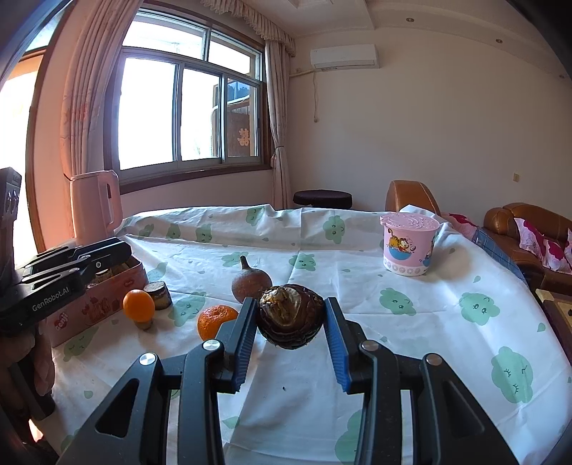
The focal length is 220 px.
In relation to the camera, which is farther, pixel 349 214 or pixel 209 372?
pixel 349 214

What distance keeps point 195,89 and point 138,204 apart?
1.116 m

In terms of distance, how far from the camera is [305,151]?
2466mm

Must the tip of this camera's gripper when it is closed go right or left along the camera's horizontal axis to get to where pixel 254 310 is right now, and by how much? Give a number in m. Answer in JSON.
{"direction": "left", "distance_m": 0.019}

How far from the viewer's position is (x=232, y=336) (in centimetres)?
8.4

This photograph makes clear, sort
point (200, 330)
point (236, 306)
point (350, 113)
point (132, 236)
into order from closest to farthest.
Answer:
point (200, 330) < point (236, 306) < point (132, 236) < point (350, 113)

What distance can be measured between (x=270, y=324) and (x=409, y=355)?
157 millimetres

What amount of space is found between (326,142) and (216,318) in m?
2.537

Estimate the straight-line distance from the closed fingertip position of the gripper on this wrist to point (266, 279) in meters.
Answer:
0.132

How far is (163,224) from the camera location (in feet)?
1.643

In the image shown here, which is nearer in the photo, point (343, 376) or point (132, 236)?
point (343, 376)

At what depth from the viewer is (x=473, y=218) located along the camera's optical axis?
5.830ft

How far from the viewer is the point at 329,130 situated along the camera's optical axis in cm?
225.6

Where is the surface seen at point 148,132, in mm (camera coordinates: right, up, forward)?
(-989, 806, 1172)

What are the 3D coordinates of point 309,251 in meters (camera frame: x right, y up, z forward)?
(0.040, -0.010, 0.410)

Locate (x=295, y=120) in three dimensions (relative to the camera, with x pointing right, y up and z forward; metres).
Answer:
(0.083, 1.552, 2.379)

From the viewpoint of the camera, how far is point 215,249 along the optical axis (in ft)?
1.423

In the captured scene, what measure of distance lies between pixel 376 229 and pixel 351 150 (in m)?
2.153

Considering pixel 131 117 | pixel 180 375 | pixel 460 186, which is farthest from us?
pixel 460 186

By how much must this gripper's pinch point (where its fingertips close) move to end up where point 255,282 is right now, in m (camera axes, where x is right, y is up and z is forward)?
(-0.039, -0.005, 0.118)

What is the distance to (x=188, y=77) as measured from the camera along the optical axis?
4.217ft

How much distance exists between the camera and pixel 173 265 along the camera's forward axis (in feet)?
1.164

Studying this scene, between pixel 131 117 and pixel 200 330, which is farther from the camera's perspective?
pixel 131 117

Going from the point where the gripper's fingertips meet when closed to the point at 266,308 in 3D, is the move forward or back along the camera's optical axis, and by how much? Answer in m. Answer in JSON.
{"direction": "back", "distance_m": 0.019}

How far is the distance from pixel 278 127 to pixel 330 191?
0.919 metres

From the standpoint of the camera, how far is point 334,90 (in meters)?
2.052

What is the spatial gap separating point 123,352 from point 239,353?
0.639ft
